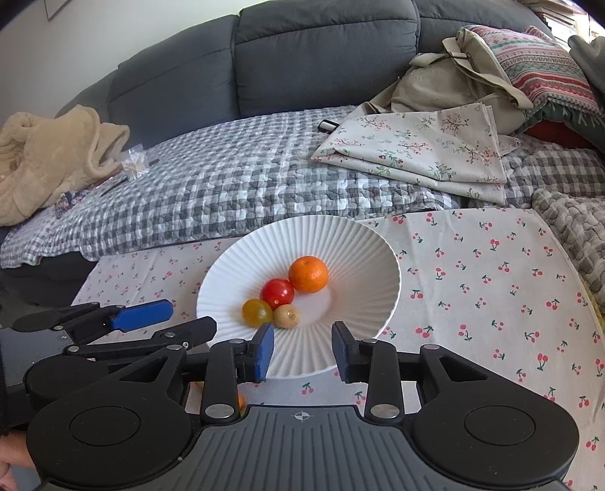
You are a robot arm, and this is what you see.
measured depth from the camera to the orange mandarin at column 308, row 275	295 mm.
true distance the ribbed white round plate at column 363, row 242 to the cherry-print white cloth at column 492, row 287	160 mm.
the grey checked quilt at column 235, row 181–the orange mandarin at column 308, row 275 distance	244 mm.
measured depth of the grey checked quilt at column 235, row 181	449 mm.
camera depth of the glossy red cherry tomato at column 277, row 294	291 mm.
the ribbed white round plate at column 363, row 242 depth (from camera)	316 mm.
